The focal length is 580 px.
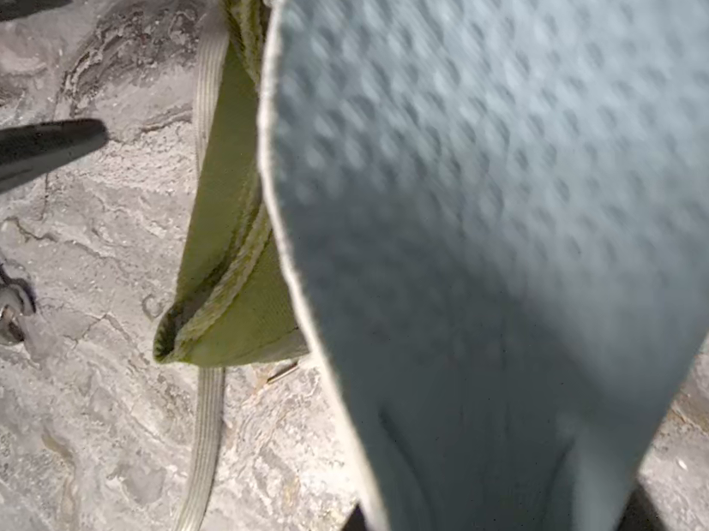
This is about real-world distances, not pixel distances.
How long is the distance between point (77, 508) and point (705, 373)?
1.032 feet

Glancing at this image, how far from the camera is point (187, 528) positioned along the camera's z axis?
31.3cm

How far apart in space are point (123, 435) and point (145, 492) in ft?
0.095

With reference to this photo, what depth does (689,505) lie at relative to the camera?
186 mm

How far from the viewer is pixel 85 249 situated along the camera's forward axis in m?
0.357

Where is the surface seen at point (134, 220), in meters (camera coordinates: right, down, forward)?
(-0.108, -0.025, 0.338)

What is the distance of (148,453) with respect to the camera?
0.327 metres

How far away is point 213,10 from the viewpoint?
0.310 metres

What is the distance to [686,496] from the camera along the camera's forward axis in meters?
0.187

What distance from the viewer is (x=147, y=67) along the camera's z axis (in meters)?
0.337

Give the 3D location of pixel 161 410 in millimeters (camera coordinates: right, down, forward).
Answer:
(-87, 63, 323)

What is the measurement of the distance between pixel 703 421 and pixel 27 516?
1.139ft

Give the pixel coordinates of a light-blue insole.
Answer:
(541,89)

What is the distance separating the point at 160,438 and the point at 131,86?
171 millimetres

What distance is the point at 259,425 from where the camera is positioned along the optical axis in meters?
0.290
